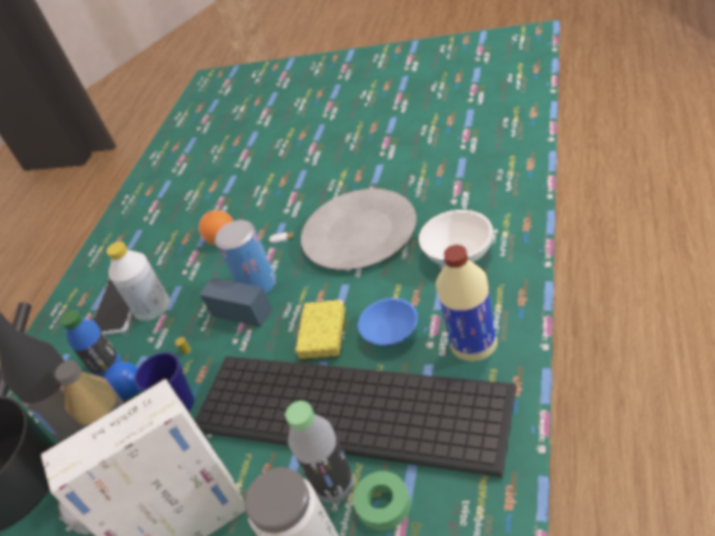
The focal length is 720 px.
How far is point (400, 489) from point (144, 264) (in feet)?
1.868

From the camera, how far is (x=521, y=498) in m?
0.852

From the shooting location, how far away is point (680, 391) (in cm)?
189.2

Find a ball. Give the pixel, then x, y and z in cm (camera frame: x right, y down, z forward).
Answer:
[123,380], at (-35.2, 17.0, 106.5)

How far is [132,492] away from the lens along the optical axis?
2.618 ft

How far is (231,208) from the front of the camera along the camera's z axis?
1.396m

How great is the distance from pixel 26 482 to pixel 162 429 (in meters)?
0.339

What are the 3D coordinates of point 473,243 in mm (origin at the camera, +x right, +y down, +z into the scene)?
(183, -40, 1163)

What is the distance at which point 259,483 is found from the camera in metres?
0.765

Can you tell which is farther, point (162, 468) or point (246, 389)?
point (246, 389)

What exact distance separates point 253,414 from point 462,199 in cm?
52.0

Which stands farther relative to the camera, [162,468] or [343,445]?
[343,445]

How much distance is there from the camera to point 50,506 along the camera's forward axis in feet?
3.255

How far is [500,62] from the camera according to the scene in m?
1.534

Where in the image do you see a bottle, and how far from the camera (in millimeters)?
(137, 282), 1164 millimeters

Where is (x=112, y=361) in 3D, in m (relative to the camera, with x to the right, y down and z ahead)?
(-0.394, 0.150, 1.141)

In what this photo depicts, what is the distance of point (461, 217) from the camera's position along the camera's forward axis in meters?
1.173

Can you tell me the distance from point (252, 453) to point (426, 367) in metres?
0.267
